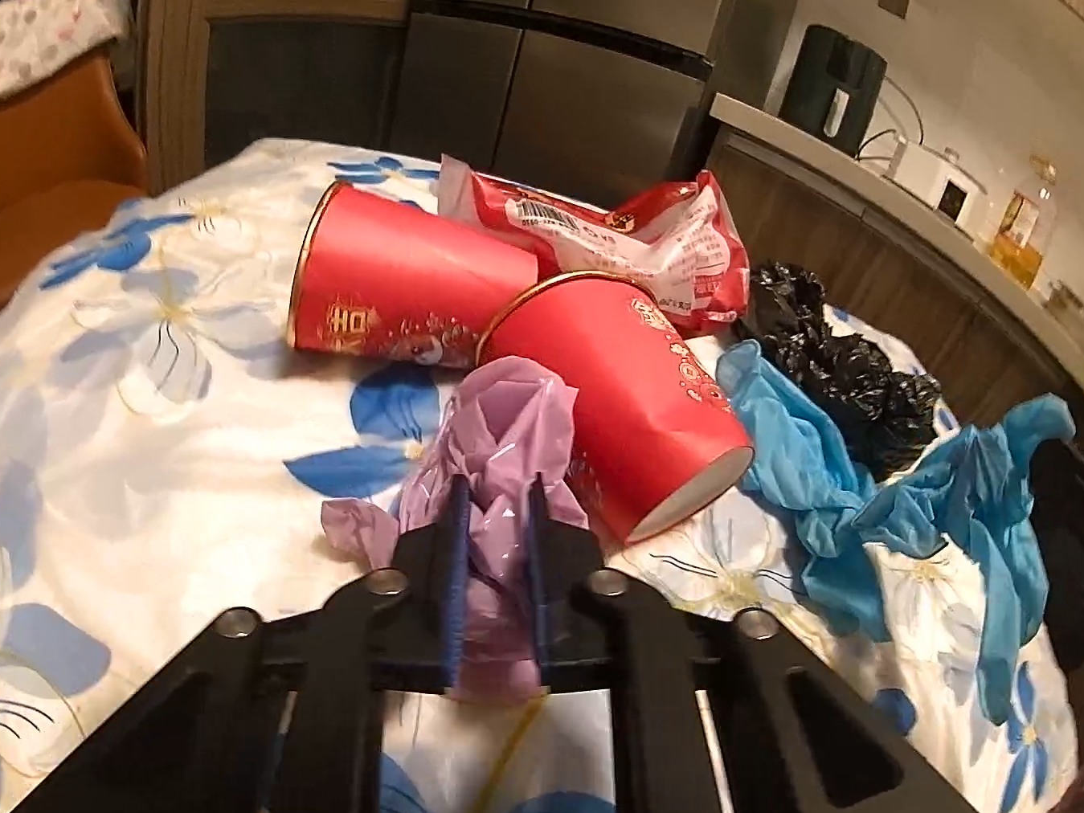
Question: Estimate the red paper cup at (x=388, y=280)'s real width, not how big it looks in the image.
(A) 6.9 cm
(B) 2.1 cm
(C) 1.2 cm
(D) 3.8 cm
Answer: A

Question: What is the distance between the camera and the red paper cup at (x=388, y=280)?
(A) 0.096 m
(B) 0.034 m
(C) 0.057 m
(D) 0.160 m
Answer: D

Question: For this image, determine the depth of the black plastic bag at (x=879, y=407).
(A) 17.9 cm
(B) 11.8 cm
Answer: A

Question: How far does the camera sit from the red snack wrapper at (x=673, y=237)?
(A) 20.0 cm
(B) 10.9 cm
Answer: A

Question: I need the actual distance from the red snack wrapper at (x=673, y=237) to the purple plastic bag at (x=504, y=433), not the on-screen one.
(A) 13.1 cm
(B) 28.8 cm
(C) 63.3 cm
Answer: A

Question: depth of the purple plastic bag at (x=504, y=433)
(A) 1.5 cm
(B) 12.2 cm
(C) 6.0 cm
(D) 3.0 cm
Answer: B

